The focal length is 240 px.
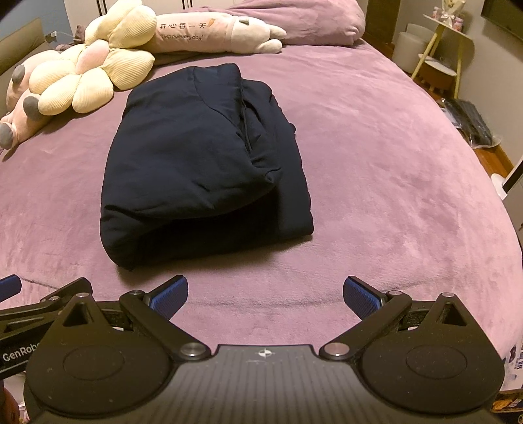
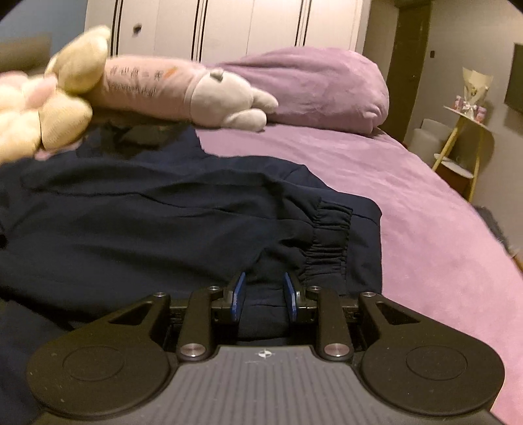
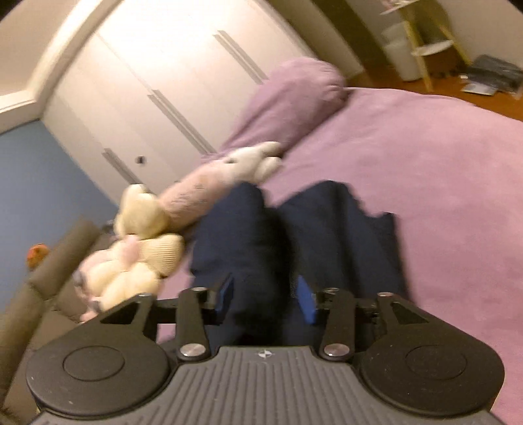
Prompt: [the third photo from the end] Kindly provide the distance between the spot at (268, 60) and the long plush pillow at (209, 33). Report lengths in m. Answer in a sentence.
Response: From the spot at (268, 60) to the long plush pillow at (209, 33) it is 0.21 metres.

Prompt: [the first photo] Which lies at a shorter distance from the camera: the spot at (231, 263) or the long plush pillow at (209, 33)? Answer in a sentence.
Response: Between the spot at (231, 263) and the long plush pillow at (209, 33), the one that comes first in depth is the spot at (231, 263).

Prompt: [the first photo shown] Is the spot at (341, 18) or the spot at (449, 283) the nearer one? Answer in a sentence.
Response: From the camera's viewpoint, the closer of the spot at (341, 18) and the spot at (449, 283) is the spot at (449, 283).

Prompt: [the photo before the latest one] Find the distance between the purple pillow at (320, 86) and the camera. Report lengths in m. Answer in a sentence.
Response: The distance from the camera to the purple pillow at (320, 86) is 0.55 metres.

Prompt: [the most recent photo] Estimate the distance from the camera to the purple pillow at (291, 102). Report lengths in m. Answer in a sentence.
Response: The camera sees the purple pillow at (291, 102) at a depth of 0.76 metres.

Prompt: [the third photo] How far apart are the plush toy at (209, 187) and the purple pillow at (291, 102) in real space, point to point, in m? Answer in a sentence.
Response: A string stretched from the plush toy at (209, 187) to the purple pillow at (291, 102) would measure 0.40 metres.

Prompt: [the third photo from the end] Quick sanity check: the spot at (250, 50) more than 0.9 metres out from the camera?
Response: nope

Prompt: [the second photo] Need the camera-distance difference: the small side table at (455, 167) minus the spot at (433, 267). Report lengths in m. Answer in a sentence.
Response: From the viewpoint, the small side table at (455, 167) is farther than the spot at (433, 267) by approximately 1.20 metres.

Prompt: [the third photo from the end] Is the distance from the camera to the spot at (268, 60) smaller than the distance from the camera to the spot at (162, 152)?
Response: nope

